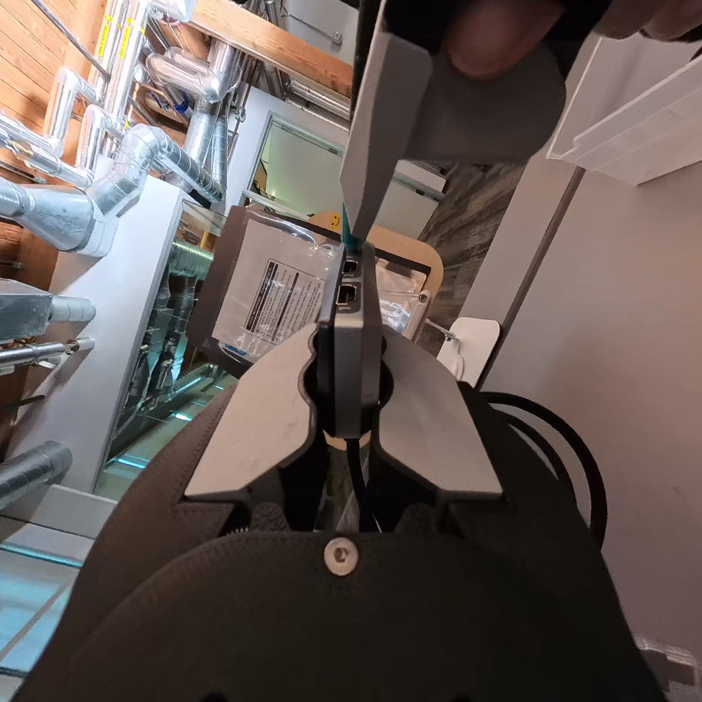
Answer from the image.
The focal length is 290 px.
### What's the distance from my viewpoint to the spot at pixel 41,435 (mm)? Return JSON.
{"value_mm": 2680}

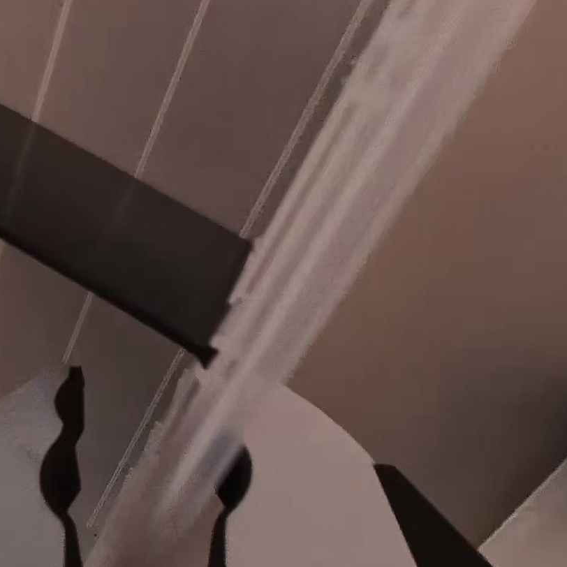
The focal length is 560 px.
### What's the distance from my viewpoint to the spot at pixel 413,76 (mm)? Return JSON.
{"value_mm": 102}

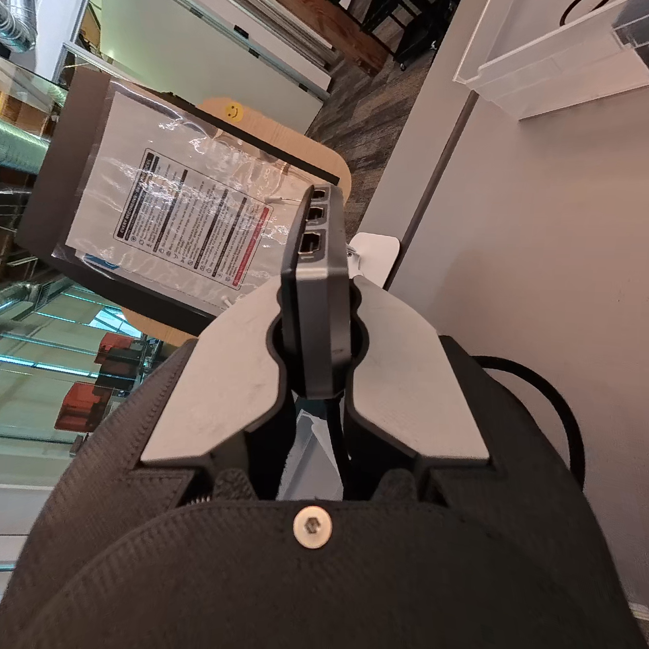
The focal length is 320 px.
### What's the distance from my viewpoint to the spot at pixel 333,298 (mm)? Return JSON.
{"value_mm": 76}

